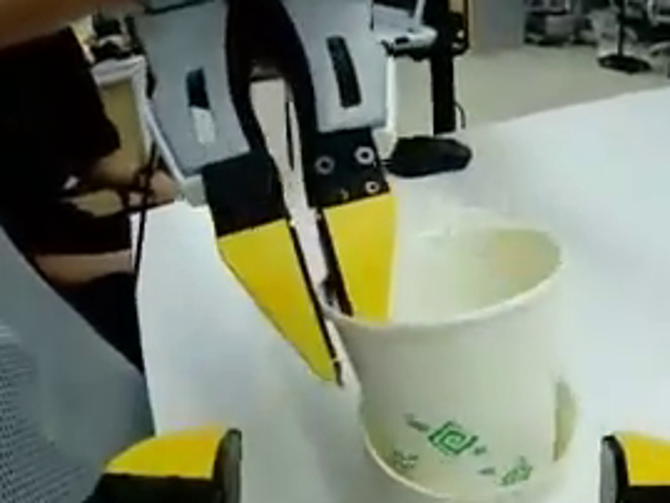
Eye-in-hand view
Of the two, point (623, 65) and point (280, 474), the one nearest the camera is point (280, 474).
Point (183, 33) sits 6.2 inches from the camera.
Of point (347, 329) and point (225, 1), the one nearer the lens is point (347, 329).
